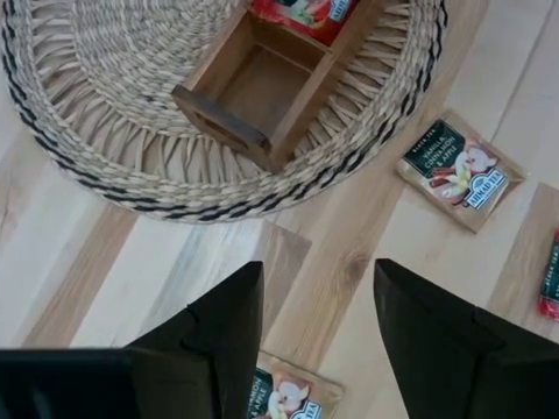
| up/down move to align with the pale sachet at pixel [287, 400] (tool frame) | Down by 6 inches |
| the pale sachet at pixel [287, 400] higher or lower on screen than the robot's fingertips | Lower |
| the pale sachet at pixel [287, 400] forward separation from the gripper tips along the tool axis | 4 inches |
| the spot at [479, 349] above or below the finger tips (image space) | Below |
